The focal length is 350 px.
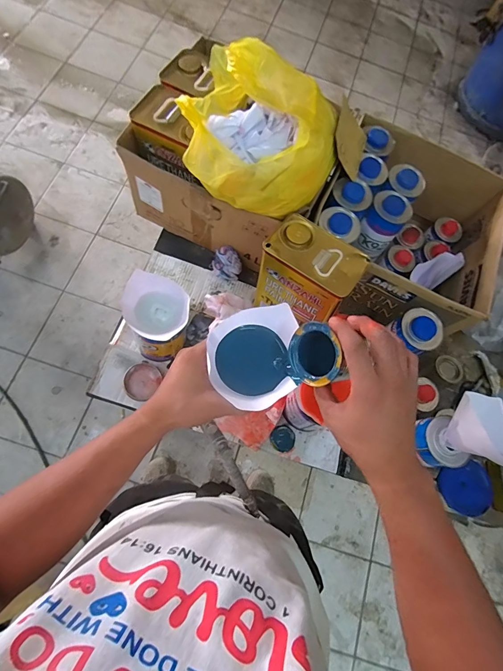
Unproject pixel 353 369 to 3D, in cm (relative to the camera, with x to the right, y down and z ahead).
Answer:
(9.4, 3.1, 32.5)

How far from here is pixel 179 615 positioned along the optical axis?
27.2 cm

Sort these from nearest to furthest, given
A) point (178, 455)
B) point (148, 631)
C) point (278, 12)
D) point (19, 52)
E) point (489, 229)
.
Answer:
point (148, 631) < point (489, 229) < point (178, 455) < point (19, 52) < point (278, 12)

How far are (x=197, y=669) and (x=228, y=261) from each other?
677 millimetres

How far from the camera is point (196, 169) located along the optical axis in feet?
1.838

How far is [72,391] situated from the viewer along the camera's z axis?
4.404 feet

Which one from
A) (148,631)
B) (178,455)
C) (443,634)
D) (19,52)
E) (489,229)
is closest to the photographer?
(148,631)

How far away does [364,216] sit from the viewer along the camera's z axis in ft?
2.372

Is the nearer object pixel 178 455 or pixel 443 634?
pixel 443 634

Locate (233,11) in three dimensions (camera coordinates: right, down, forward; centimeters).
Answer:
(-10.9, -195.5, 212.1)

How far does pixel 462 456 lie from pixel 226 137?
0.644m

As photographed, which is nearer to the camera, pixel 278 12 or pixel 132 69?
pixel 132 69

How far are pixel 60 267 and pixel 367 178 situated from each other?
128.0 cm

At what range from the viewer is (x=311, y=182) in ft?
2.068

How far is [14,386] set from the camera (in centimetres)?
131.1

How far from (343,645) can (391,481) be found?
1.349 meters

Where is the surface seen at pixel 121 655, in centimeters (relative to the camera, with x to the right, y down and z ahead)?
(-8.4, 20.6, 22.6)

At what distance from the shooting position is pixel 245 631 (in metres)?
0.279

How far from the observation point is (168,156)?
2.179 ft

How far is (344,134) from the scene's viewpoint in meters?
0.699

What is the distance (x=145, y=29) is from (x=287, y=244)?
207.9 cm

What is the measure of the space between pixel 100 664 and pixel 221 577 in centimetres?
12.1

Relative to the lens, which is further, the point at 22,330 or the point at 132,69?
the point at 132,69
